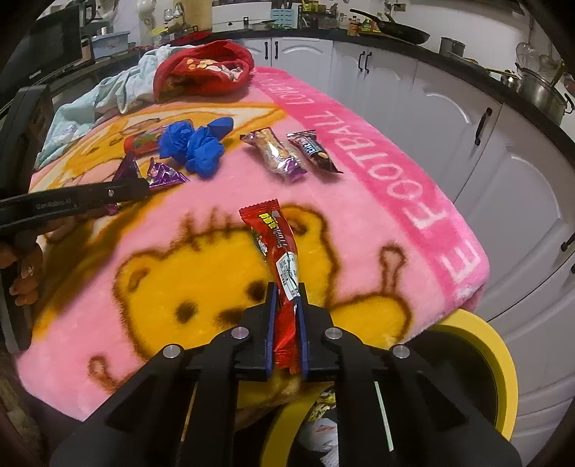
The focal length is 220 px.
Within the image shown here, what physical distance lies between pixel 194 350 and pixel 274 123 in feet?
0.894

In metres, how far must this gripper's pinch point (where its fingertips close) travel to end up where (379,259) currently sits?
0.066

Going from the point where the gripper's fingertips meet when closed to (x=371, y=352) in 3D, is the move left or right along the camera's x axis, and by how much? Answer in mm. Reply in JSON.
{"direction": "right", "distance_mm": 32}

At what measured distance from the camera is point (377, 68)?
2.471ft

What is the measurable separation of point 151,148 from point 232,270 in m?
0.199

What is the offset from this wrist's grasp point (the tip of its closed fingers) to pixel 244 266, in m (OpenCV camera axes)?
(-0.027, -0.018, 0.006)

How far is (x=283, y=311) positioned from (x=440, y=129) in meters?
0.796

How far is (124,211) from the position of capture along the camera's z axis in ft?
0.537

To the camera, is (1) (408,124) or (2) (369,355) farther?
(1) (408,124)

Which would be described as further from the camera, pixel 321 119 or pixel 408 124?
pixel 408 124

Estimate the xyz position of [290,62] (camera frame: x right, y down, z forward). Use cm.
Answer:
(3.1, -112.2, 110.7)

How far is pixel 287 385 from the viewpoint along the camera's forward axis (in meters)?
0.094

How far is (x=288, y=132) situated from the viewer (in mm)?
248

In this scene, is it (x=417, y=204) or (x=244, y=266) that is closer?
(x=244, y=266)

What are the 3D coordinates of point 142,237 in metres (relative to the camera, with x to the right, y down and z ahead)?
(-0.111, 0.001, 0.147)

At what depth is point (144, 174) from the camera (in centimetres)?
19.7

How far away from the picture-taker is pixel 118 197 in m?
0.140

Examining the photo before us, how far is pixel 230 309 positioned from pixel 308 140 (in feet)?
0.572

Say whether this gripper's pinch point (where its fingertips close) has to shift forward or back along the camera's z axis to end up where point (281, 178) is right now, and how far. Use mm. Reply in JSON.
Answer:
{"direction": "forward", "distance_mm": 61}

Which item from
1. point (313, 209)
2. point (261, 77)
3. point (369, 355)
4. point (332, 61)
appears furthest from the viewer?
point (332, 61)

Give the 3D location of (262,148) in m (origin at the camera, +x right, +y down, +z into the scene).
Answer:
(-0.021, -0.080, 0.191)

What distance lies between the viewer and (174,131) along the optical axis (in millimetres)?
183

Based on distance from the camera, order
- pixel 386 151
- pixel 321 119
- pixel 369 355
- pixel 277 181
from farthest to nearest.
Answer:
pixel 321 119, pixel 386 151, pixel 277 181, pixel 369 355

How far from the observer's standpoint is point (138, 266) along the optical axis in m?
0.130

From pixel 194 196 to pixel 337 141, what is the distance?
0.563 feet

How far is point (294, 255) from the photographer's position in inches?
4.88

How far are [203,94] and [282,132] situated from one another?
9.93 inches
